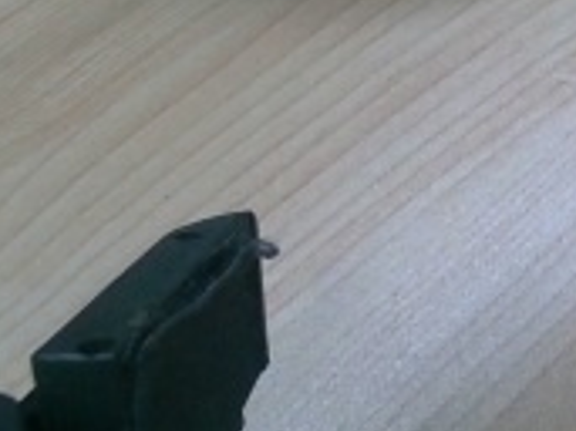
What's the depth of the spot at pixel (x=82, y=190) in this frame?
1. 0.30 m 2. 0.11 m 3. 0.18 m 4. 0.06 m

3

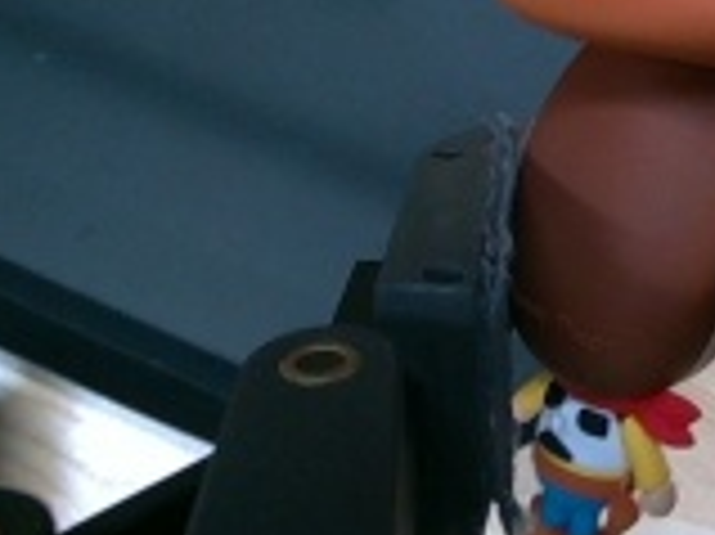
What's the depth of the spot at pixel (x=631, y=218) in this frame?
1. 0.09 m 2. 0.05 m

1

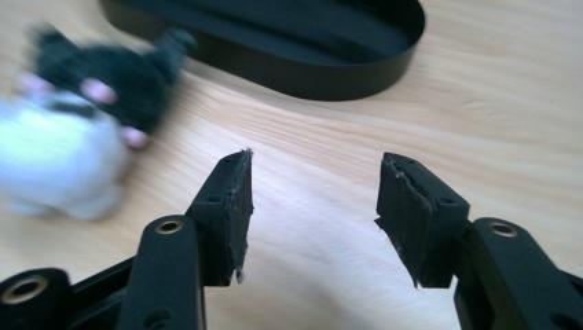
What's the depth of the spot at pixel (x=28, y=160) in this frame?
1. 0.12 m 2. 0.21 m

1

